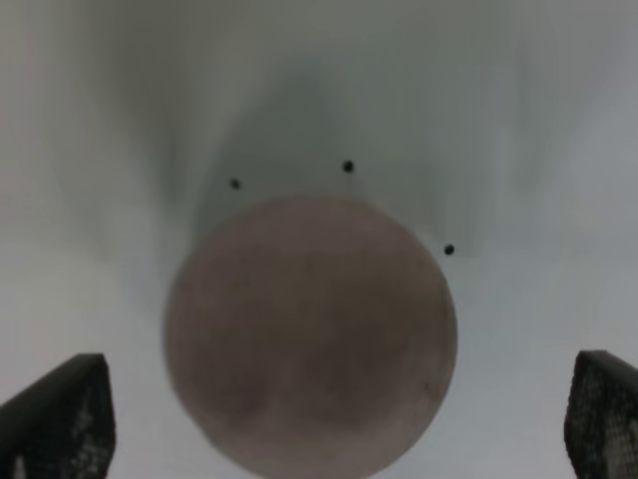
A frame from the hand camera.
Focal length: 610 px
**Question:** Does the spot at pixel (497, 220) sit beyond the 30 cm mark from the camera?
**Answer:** no

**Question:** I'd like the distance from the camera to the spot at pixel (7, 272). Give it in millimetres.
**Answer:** 153 mm

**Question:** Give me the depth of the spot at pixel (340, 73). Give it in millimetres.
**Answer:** 149 mm

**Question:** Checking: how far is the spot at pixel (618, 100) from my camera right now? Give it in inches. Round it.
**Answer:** 6 in

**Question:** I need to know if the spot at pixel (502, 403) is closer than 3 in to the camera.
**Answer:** no

